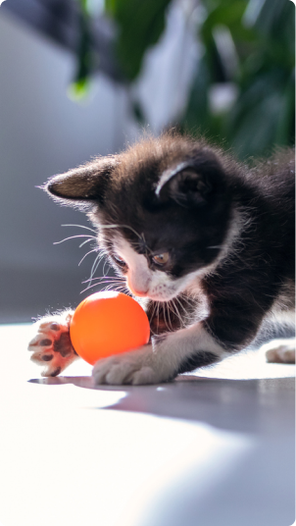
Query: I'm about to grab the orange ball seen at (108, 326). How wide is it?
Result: 40 mm
